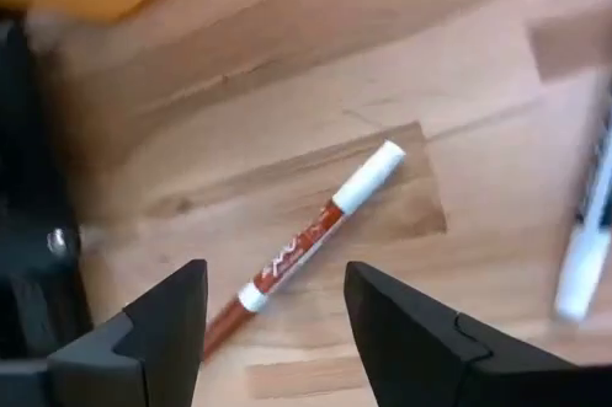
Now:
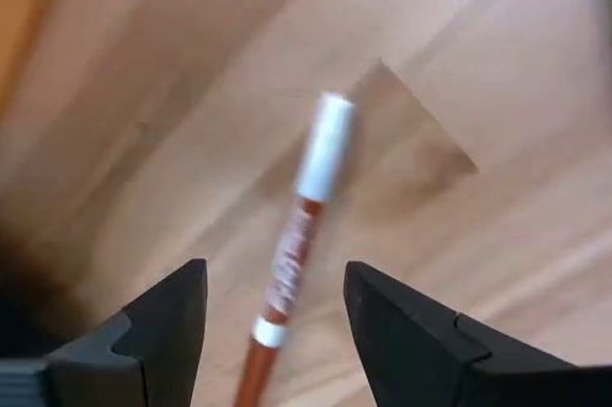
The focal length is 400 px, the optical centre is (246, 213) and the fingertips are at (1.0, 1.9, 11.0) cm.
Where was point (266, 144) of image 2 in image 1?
[303, 140]
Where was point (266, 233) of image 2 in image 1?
[269, 205]
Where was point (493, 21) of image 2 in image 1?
[512, 129]
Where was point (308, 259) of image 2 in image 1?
[310, 248]
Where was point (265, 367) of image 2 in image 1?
[238, 322]
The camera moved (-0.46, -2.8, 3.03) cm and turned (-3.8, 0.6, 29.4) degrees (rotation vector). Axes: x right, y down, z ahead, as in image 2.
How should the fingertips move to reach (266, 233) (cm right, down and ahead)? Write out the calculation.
Same point in image 1: (269, 205)
Lens distortion: small
Without the rotation = (269, 205) rotated by (3.8, -0.6, -29.4) degrees = (251, 170)
Parallax in y = 170 − 233 = -63 px
Pixels from centre = 170 − 213 = -43 px
Depth = (focal length × move down − pixels from centre × move ahead) ÷ parallax = (400 × (-2.8) − (-43) × 3.03) ÷ (-63) = (-1120 − (-130.29)) ÷ (-63) = -989.71 ÷ (-63) = 15.7 cm
Right of the camera = (x − centre x) × depth ÷ focal length = (266 − 246) × 15.7 ÷ 400 = 0.8 cm
Down from the camera = (y − centre y) × depth ÷ focal length = (233 − 213) × 15.7 ÷ 400 = 0.8 cm
From the fingertips = (right, down, depth) − fingertips = (0.8, 0.8, 15.7) − (1.0, 1.9, 11.0) = (-0.2, -1.1, 4.7) cm
Is that point where the fingertips would close? no
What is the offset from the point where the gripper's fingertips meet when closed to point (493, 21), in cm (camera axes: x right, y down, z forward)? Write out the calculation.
Same point in image 1: (512, 129)
Lens distortion: small
Without the rotation = (512, 129) rotated by (3.8, -0.6, -29.4) degrees = (430, -20)
Parallax in x = 430 − 493 = -63 px
Pixels from centre = 430 − 246 = 184 px
Depth = (focal length × move right − pixels from centre × move ahead) ÷ parallax = (400 × (-0.46) − 184 × 3.03) ÷ (-63) = (-184 − 557.52) ÷ (-63) = -741.52 ÷ (-63) = 11.8 cm
Right of the camera ≈ 7.4 cm
Down from the camera ≈ -5.8 cm
From the fingertips = (right, down, depth) − fingertips = (7.4, -5.8, 11.8) − (1.0, 1.9, 11.0) = (6.4, -7.7, 0.8) cm
Is that point where the fingertips would close? no
